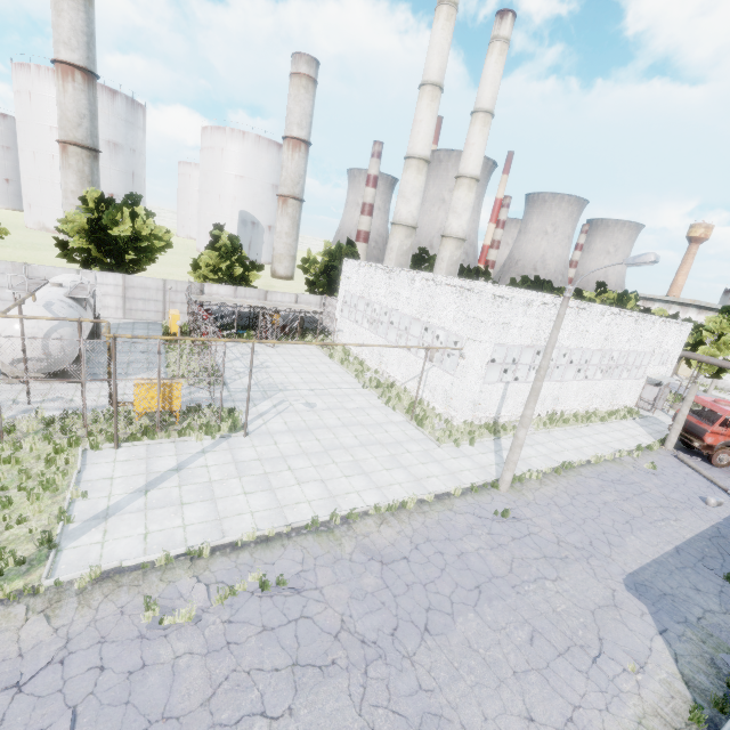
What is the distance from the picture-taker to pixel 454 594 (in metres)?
10.5

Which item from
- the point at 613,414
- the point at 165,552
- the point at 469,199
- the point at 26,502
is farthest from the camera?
the point at 469,199

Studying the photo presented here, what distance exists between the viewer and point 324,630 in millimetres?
8836

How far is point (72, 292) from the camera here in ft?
64.2

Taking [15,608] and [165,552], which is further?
[165,552]

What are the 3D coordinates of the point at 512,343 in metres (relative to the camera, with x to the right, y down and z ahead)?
(8.75, -1.25, 21.62)

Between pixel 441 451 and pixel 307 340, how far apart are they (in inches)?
750

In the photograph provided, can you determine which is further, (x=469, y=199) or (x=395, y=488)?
(x=469, y=199)

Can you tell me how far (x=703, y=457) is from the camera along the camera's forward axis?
24.0 m

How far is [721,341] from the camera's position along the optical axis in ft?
116

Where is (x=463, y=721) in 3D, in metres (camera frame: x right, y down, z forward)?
(2.04, 7.38, 7.56)

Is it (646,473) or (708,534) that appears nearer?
(708,534)

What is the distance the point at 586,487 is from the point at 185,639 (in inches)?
689

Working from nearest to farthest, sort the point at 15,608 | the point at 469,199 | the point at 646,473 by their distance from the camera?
1. the point at 15,608
2. the point at 646,473
3. the point at 469,199

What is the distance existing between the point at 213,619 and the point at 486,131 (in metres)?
45.1

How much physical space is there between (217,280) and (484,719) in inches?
1375

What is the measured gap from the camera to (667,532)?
602 inches

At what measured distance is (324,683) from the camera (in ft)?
25.5

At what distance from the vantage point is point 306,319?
38.4 meters

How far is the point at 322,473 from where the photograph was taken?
48.8ft

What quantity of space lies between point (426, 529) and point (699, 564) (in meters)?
10.6

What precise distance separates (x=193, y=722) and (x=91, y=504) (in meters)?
7.26

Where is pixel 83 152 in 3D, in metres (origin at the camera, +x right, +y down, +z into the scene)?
(-45.64, -34.53, 59.25)
